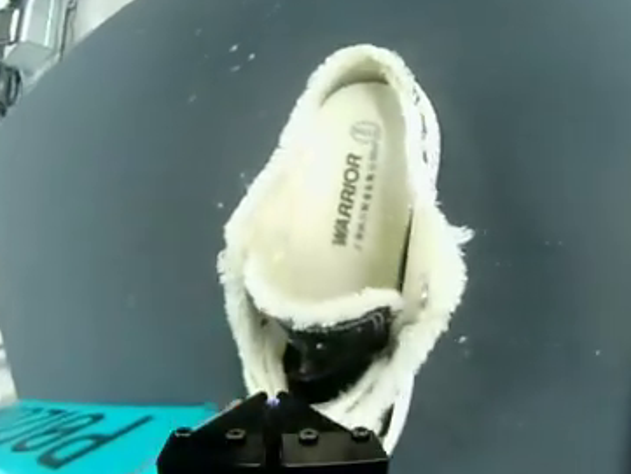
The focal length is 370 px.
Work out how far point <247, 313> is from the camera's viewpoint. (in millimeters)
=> approximately 144 mm
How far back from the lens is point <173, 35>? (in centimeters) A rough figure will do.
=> approximately 27 cm
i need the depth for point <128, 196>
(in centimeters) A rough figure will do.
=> approximately 29 cm
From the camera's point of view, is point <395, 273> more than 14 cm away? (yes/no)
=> yes
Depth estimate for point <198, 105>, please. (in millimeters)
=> approximately 264 mm
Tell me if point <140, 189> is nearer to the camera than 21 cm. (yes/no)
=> no
